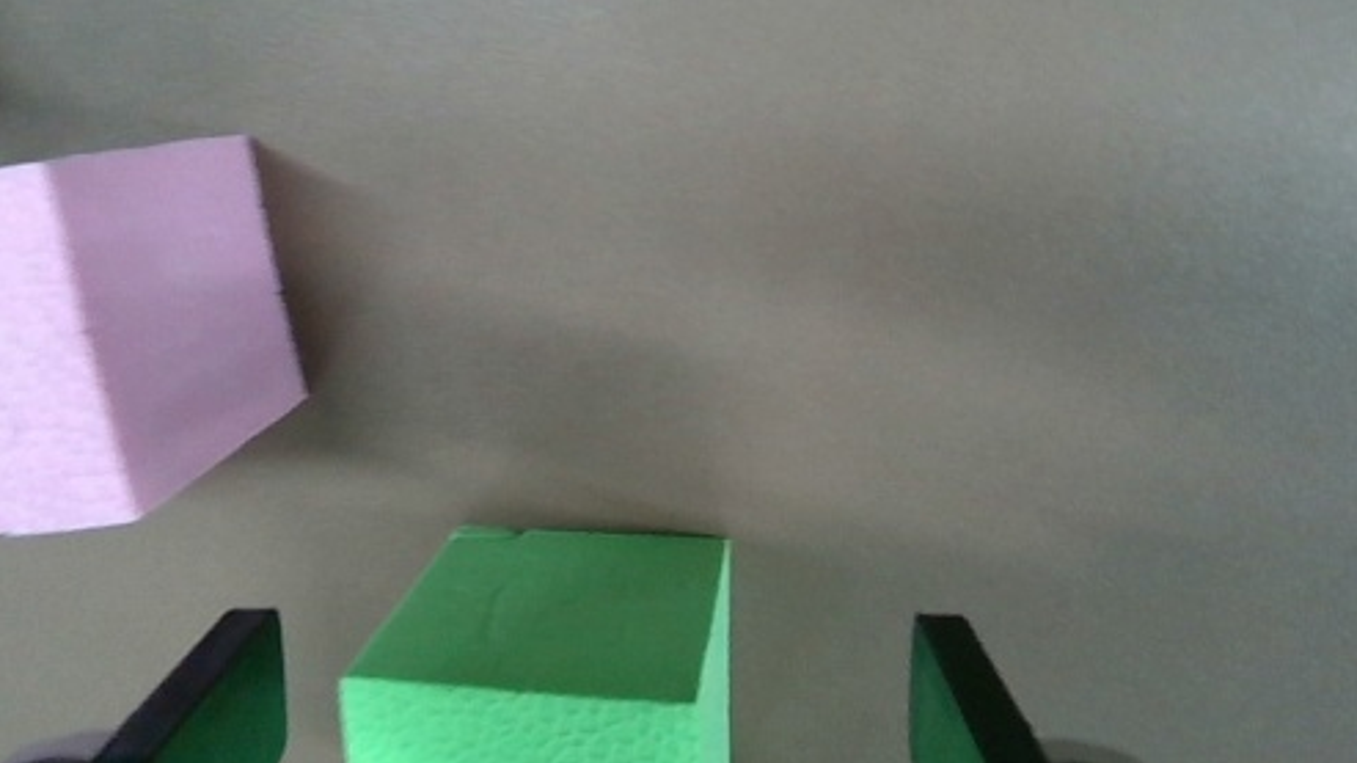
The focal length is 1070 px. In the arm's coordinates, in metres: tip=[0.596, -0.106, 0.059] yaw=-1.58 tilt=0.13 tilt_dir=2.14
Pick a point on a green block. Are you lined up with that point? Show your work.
Green block: at (549, 728)
Where the gripper would land: (649, 514)
Offset right in the picture ≈ -0.009 m
Offset up in the picture ≈ -0.013 m
Picture right, in the arm's axes = (cos(yaw), sin(yaw)) = (cos(-1.58), sin(-1.58)) = (-0.009, -1.000)
Picture up, in the arm's axes = (-sin(yaw), cos(yaw)) = (1.000, -0.009)
Move = offset right × picture right + offset up × picture up = -0.009 × (-0.009, -1.000) + (-0.013) × (1.000, -0.009) = (-0.013, 0.009) m
New position = tip + move = (0.596, -0.106) + (-0.013, 0.009) = (0.583, -0.097) m
Distance to move = √((-0.013)² + 0.009²) = 0.016 m
Lined up (within 0.02 m)? 0.016 < 0.02, so yes
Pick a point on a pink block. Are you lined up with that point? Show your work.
Pink block: at (37, 342)
Where the gripper would land: (649, 514)
Offset right in the picture ≈ -0.089 m
Offset up in the picture ≈ 0.050 m
Picture right, in the arm's axes = (cos(yaw), sin(yaw)) = (cos(-1.58), sin(-1.58)) = (-0.009, -1.000)
Picture up, in the arm's axes = (-sin(yaw), cos(yaw)) = (1.000, -0.009)
Move = offset right × picture right + offset up × picture up = -0.089 × (-0.009, -1.000) + 0.050 × (1.000, -0.009) = (0.051, 0.089) m
New position = tip + move = (0.596, -0.106) + (0.051, 0.089) = (0.647, -0.017) m
Distance to move = √(0.051² + 0.089²) = 0.103 m
Lined up (within 0.02 m)? 0.103 ≥ 0.02, so no
